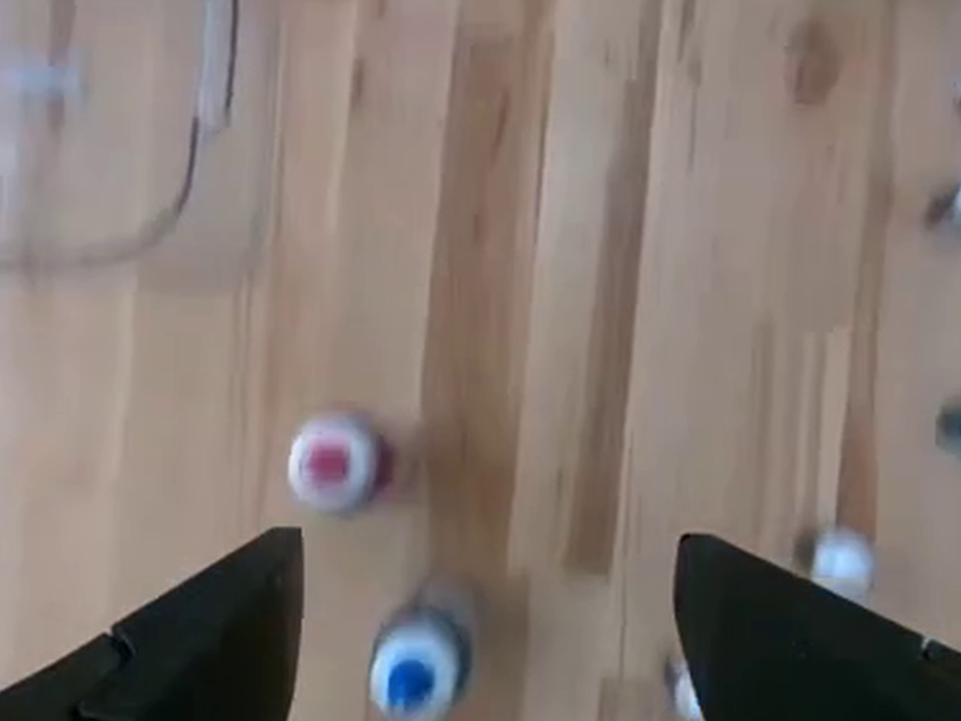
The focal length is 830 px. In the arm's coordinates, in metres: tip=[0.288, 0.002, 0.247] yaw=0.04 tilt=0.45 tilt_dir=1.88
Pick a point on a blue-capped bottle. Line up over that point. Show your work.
Blue-capped bottle: pixel (417, 668)
Spot straight below the gripper: (532, 522)
Error right in the image: about -0.036 m
Error up in the image: about -0.044 m
Image right, in the arm's axes = (cos(yaw), sin(yaw)) = (cos(0.04), sin(0.04)) = (0.999, 0.040)
Image up, in the arm's axes = (-sin(yaw), cos(yaw)) = (-0.040, 0.999)
Move = error right * image right + error up * image up = -0.036 * (0.999, 0.040) + (-0.044) * (-0.040, 0.999) = (-0.034, -0.045) m
Target = tip + move = (0.288, 0.002) + (-0.034, -0.045) = (0.254, -0.043) m
Distance to move = sqrt((-0.034)^2 + (-0.045)^2) = 0.056 m
Already lined up (within 0.02 m)? 0.056 >= 0.02, so no
